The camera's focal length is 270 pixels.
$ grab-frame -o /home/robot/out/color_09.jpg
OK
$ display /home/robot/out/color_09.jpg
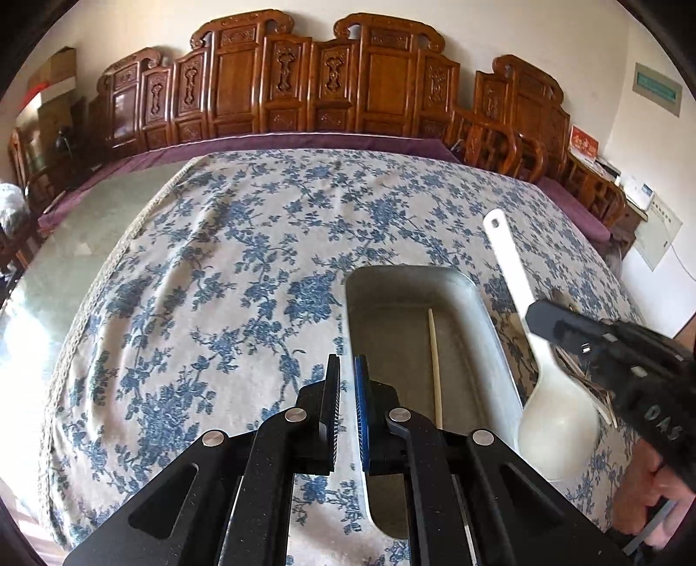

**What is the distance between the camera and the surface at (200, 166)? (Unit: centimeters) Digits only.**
48.3

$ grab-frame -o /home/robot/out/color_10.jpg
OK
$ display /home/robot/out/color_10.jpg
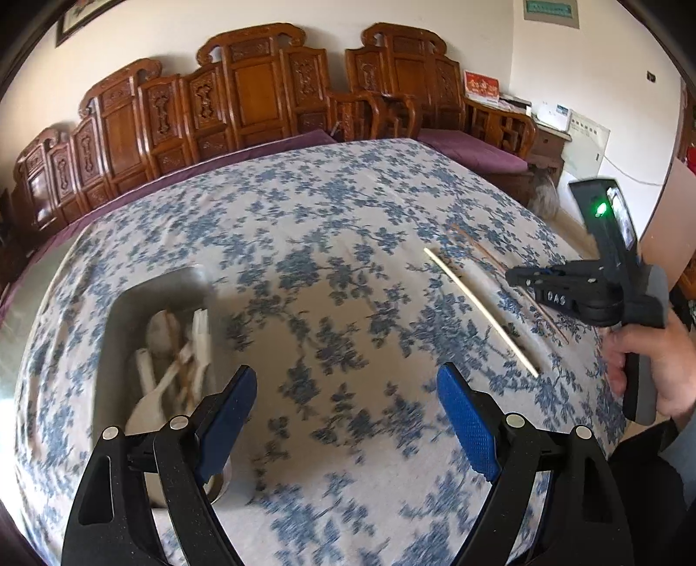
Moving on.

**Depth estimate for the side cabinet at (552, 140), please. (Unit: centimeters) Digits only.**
101.3

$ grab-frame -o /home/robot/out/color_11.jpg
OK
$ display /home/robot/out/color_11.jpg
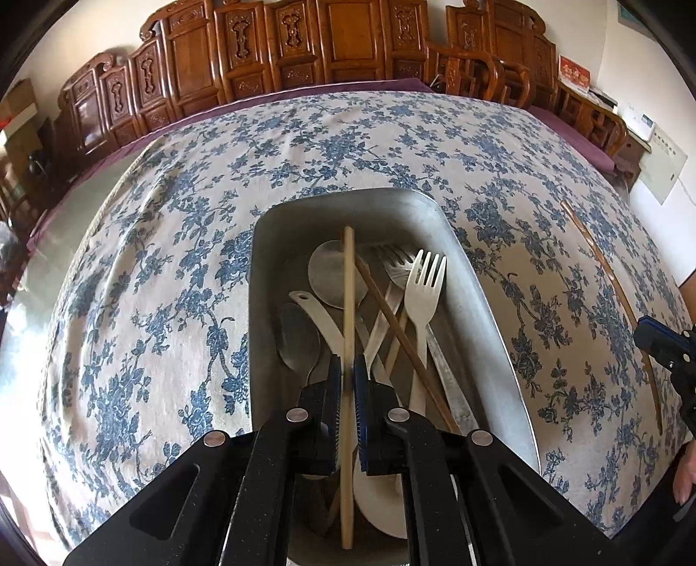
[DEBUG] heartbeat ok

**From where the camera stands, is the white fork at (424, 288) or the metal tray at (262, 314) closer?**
metal tray

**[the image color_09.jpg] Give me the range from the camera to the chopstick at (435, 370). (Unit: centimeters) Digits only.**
22.8

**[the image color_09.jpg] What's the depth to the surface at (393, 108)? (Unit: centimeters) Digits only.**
100.3

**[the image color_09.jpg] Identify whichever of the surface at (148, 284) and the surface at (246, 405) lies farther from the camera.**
surface at (148, 284)

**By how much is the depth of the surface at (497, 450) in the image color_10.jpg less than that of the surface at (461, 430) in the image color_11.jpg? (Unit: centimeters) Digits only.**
7.5

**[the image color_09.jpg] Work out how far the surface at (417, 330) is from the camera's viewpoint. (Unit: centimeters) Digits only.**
25.4

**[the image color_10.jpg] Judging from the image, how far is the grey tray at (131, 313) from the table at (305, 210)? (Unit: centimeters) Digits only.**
27.7

